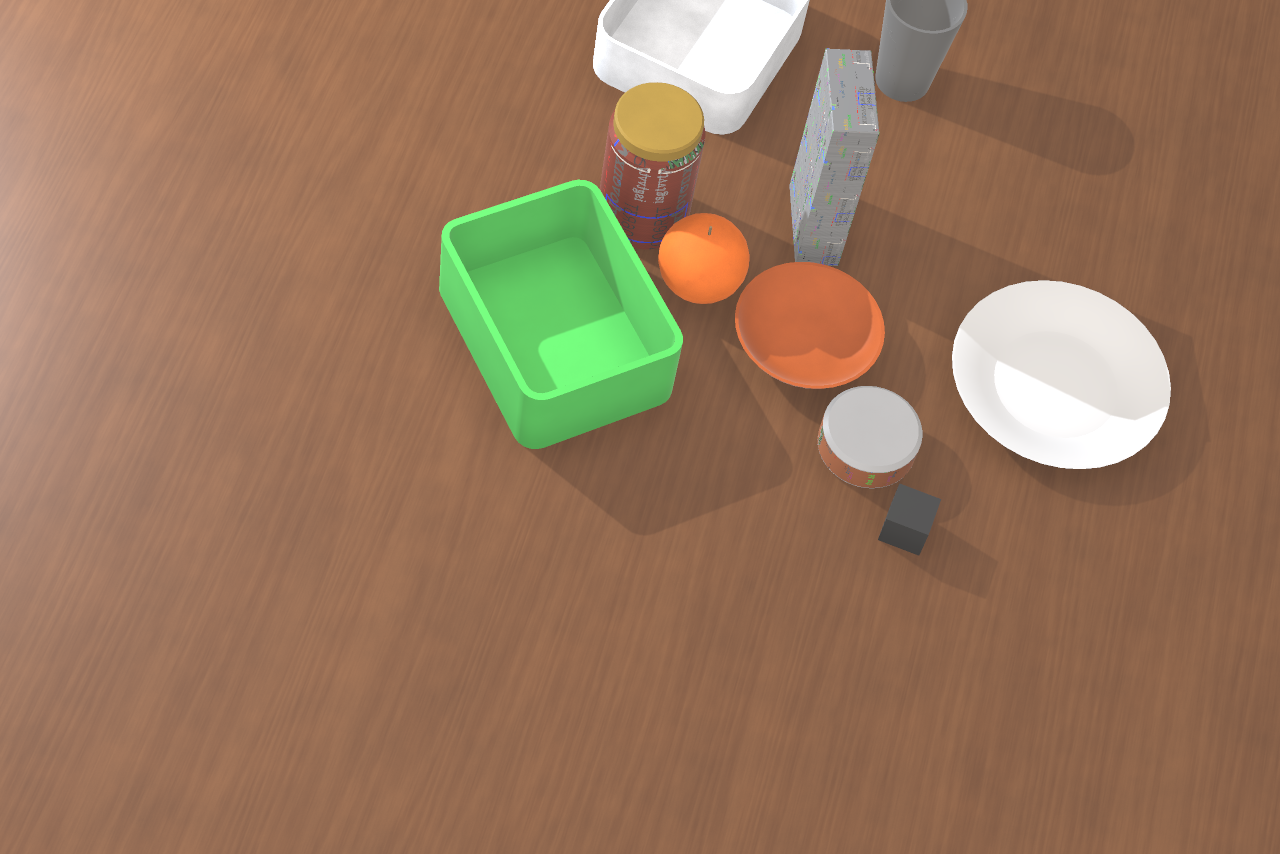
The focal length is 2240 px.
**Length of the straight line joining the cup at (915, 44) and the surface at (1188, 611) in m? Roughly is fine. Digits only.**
0.6

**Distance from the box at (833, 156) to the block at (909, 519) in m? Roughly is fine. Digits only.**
0.3

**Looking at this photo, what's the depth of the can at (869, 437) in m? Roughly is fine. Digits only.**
1.9

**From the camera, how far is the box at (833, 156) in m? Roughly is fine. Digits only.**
1.9

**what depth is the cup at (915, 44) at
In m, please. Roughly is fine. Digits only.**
2.0

